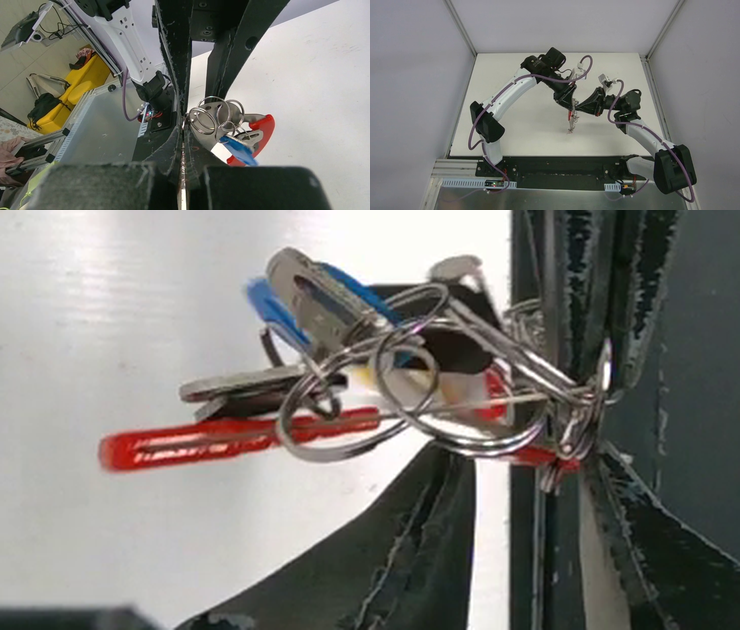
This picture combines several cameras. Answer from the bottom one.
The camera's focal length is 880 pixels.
depth reading for pixel (x=8, y=519): 0.365 meters
distance camera to pixel (x=256, y=257): 0.382 meters
depth to pixel (x=596, y=322): 0.122 meters
